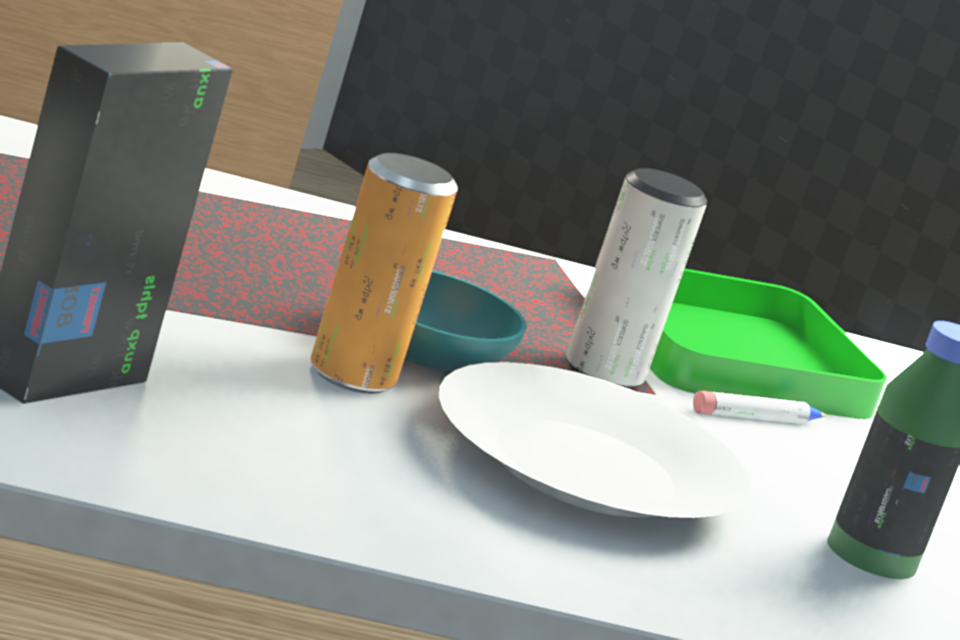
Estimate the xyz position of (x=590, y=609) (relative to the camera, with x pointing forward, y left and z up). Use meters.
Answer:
(1.324, -0.057, -0.149)

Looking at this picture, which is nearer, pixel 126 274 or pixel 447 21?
pixel 126 274

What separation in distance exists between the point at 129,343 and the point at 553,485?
243mm

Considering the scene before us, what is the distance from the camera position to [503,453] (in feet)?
4.820

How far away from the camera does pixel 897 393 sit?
4.784 feet

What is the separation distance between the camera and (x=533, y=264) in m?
1.815

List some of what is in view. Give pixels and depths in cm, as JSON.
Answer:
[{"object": "tray", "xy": [763, 338], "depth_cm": 180.8}, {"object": "plate", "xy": [594, 442], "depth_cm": 152.8}]

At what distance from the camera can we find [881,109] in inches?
159.86

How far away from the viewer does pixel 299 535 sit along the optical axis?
130.3cm

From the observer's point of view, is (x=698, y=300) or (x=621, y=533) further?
(x=698, y=300)

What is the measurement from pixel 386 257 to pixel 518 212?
3.181 m

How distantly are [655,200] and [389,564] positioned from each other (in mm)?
378

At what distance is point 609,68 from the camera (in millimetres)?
4473

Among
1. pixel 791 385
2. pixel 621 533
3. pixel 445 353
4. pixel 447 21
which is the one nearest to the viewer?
pixel 621 533

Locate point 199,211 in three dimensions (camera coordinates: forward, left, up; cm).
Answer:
(170.9, 18.7, 7.2)

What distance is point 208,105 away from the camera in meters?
1.358

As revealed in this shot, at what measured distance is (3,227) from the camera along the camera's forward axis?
1.575 metres

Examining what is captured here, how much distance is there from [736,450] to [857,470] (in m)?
0.130
